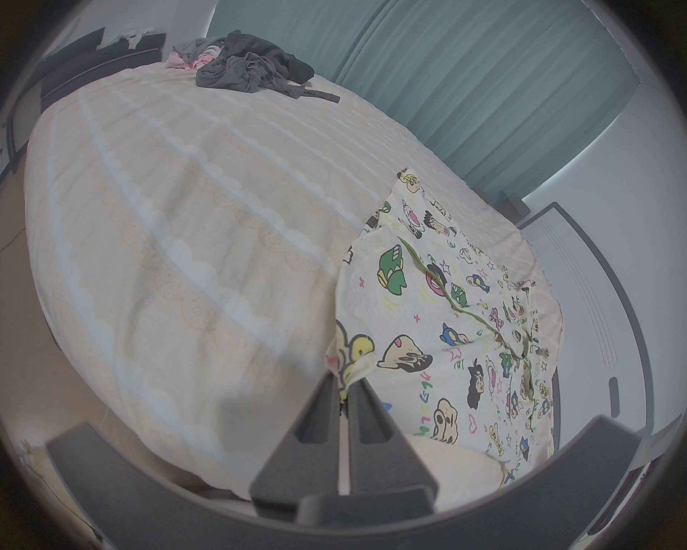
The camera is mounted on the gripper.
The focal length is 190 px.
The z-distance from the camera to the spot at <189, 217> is 11.3 cm.
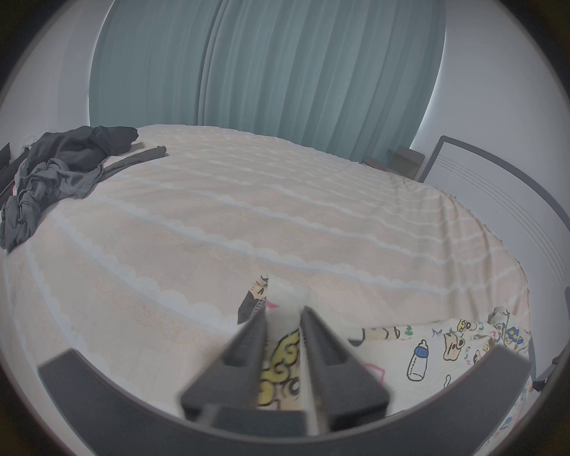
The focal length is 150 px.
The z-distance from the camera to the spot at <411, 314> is 12.5 cm.
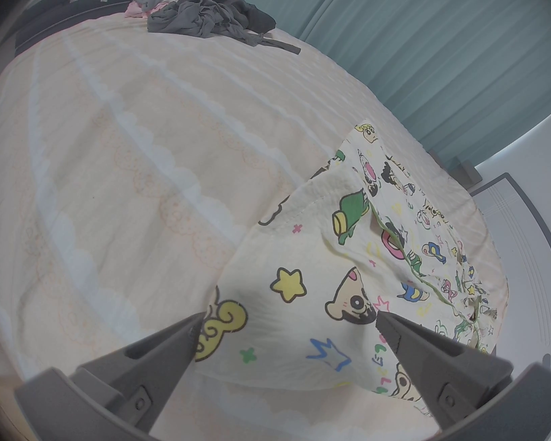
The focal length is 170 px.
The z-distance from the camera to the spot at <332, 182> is 10.3 cm.
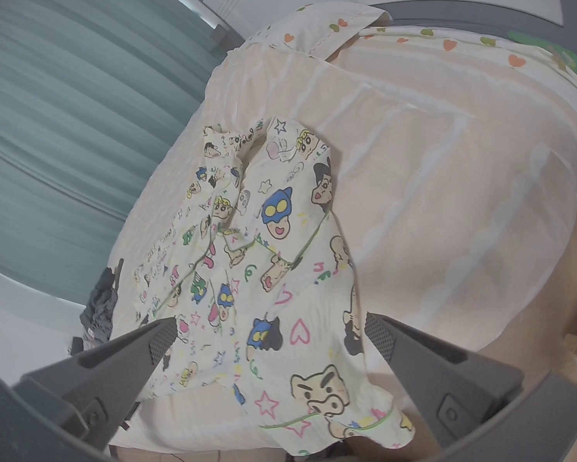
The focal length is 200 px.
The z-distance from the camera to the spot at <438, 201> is 14.2 cm.
